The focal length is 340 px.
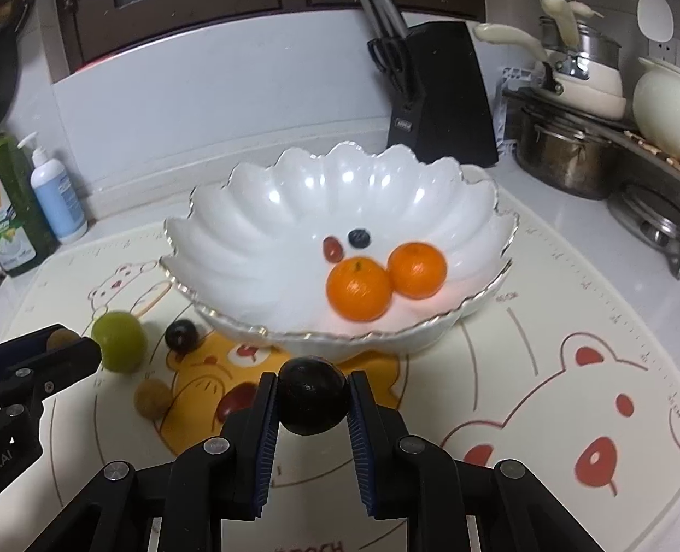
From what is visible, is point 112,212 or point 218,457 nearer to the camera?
point 218,457

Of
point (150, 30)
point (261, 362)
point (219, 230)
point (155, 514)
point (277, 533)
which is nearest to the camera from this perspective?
point (155, 514)

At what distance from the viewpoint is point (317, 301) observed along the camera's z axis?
0.867 feet

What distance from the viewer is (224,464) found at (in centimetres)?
6.6

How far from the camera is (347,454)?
176 millimetres

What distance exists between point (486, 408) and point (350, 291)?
122 mm

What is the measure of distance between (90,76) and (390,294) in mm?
510

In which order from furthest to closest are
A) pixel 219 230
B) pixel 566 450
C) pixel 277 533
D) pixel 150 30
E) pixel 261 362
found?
pixel 150 30 > pixel 219 230 > pixel 261 362 > pixel 566 450 > pixel 277 533

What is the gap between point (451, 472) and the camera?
6.3 centimetres

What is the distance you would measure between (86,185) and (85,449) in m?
0.443

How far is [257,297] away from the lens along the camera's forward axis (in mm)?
272

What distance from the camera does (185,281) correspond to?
0.212 meters

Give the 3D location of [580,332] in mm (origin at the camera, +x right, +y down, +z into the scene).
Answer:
(208, 44, 232)

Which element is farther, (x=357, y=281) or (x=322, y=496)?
(x=357, y=281)

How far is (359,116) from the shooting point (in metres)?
0.507

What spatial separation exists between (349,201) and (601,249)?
1.045 ft

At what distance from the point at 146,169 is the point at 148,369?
1.194 feet

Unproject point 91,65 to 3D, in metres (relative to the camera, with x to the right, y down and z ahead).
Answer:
(-0.352, -0.319, 0.320)

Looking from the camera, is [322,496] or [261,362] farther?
[261,362]

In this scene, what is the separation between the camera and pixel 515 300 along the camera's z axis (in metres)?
0.266

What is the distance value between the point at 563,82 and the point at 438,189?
311mm

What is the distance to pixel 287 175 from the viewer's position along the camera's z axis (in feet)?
1.193

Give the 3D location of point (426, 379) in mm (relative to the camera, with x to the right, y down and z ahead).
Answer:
(59, 68, 214)
